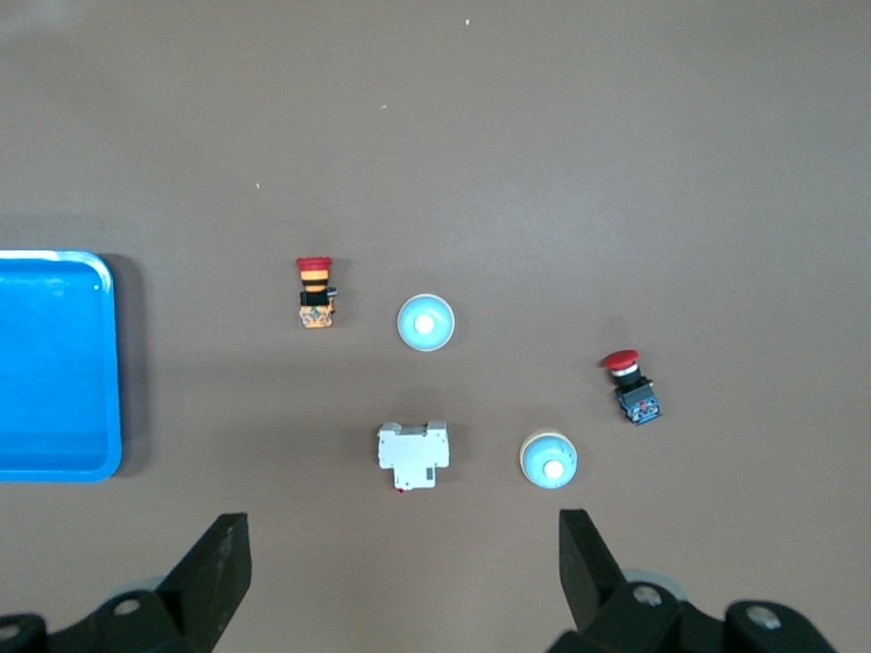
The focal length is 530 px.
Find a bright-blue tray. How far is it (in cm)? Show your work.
Position in the image: (59, 346)
Opposite edges: (60, 252), (60, 480)
Span in the image = 480 − 252 = 228 px
Physical span ≈ 26.1 cm
Distance = focal length × physical span ÷ span in the image = 530 × 26.1 ÷ 228 = 60.7 cm
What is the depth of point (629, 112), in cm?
57.1
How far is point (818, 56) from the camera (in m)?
0.559
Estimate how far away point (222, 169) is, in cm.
58.8
